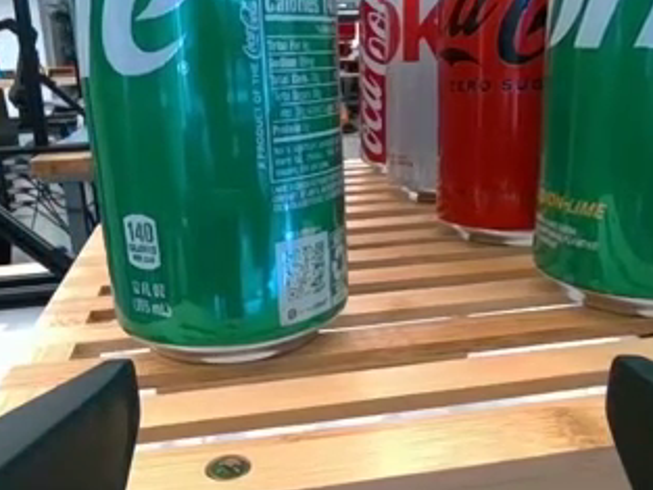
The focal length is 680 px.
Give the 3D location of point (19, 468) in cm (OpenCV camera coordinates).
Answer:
(-3.2, 2.3, 6.9)

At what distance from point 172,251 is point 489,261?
5.58 inches

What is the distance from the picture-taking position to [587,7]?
0.18 metres

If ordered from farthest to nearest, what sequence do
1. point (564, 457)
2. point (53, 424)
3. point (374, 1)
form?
point (374, 1)
point (564, 457)
point (53, 424)

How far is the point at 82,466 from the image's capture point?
0.271 ft

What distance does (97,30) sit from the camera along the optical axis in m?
0.15

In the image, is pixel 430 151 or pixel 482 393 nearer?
pixel 482 393

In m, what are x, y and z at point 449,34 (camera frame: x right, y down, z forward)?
(0.047, -0.080, 0.264)

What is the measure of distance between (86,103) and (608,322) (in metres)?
0.16

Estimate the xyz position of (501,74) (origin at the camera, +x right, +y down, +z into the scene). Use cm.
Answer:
(6.4, -6.2, 25.1)

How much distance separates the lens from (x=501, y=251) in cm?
27.2

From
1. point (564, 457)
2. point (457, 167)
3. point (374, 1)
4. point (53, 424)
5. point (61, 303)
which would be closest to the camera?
point (53, 424)

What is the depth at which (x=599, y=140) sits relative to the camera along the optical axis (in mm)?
188

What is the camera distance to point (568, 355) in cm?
17.7

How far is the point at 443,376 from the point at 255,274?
53mm

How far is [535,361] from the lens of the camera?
0.17 metres

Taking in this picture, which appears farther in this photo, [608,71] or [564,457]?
[608,71]

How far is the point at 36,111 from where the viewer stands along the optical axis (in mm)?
2068

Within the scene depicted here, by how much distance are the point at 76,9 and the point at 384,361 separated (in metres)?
0.12

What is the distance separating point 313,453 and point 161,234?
0.06m

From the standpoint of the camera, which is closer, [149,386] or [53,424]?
[53,424]

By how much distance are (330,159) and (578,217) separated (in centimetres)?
7.9

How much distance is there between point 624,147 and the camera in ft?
0.60
